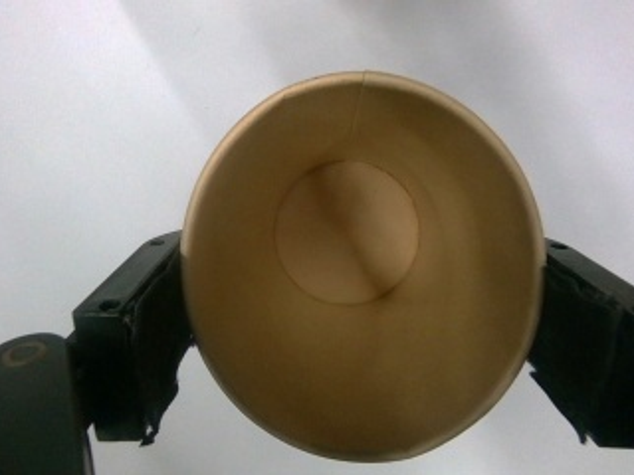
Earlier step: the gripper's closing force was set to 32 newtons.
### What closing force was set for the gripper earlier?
The closing force was set to 32 newtons.

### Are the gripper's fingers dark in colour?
Yes, the fingers on both sides are dark.

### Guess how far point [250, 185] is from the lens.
It's roughly 10 cm from the lens.

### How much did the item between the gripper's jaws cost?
I can't tell its cost from the photo.

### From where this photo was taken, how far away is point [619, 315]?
I'd say 7 cm.

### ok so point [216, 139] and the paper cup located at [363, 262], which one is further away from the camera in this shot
The farther one is point [216, 139].

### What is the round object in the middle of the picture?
It is a brown cup, seen from above looking down into it.

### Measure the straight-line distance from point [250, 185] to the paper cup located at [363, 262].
Roughly 7 cm.

